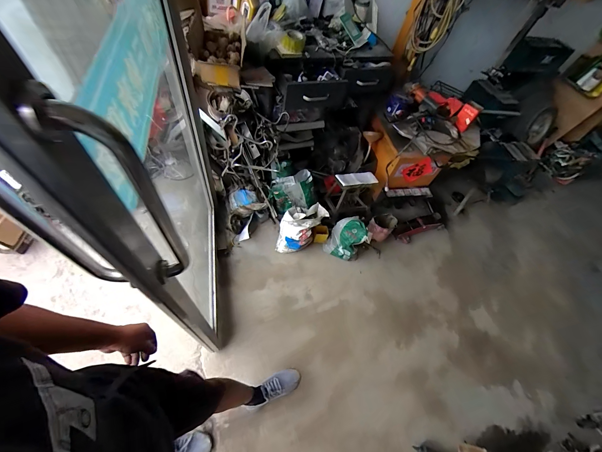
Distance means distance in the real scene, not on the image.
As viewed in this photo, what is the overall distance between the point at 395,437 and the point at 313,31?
6.040ft

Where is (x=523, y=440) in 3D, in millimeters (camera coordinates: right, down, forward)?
(971, 937, 1136)

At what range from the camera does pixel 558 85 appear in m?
1.943

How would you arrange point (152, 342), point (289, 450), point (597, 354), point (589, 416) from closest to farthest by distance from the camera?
point (152, 342)
point (289, 450)
point (589, 416)
point (597, 354)

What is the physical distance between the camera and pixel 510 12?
1528 mm

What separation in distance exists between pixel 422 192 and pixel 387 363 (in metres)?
1.033

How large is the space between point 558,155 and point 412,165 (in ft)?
4.357

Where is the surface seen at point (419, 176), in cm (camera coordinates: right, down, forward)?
(72.7, -30.3, 159.9)

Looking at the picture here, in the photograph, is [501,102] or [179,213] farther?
[501,102]

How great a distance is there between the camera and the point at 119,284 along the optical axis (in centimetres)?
133.7

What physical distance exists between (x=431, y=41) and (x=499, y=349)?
1.624 m

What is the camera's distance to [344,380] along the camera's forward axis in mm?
1222

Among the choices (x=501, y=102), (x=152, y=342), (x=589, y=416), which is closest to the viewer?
(x=152, y=342)

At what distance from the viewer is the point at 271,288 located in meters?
1.432

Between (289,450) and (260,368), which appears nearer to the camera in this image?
(289,450)

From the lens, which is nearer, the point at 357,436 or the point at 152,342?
the point at 152,342

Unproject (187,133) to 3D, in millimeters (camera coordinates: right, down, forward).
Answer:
(-563, -461, 1298)

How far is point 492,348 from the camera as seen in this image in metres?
1.367

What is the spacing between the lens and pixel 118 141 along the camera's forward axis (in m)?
0.279

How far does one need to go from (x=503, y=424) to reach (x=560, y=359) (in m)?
0.485

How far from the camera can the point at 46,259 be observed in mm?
1282

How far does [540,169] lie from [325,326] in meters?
1.970

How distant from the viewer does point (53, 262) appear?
4.215 ft
